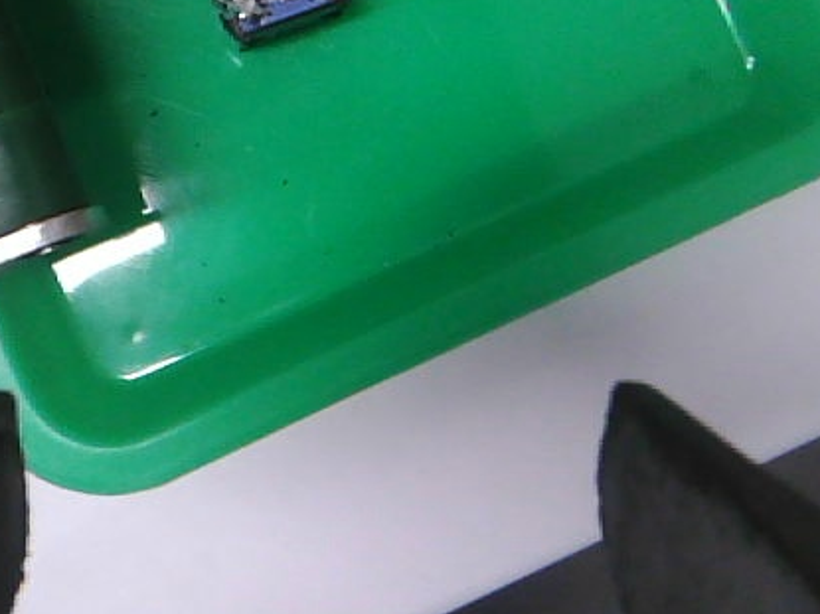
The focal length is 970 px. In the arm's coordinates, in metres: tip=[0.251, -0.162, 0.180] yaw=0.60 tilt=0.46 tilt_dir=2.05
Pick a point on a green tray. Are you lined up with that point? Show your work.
Green tray: at (607, 42)
Spot straight below the gripper: (303, 371)
Offset right in the picture ≈ 0.093 m
Offset up in the picture ≈ 0.092 m
Picture right, in the arm's axes = (cos(yaw), sin(yaw)) = (cos(0.60), sin(0.60)) = (0.825, 0.565)
Picture up, in the arm's axes = (-sin(yaw), cos(yaw)) = (-0.565, 0.825)
Move = offset right × picture right + offset up × picture up = 0.093 × (0.825, 0.565) + 0.092 × (-0.565, 0.825) = (0.025, 0.128) m
Target = tip + move = (0.251, -0.162) + (0.025, 0.128) = (0.276, -0.034) m
Length of the move = √(0.025² + 0.128²) = 0.130 m
Lined up (within 0.02 m)? 0.130 ≥ 0.02, so no
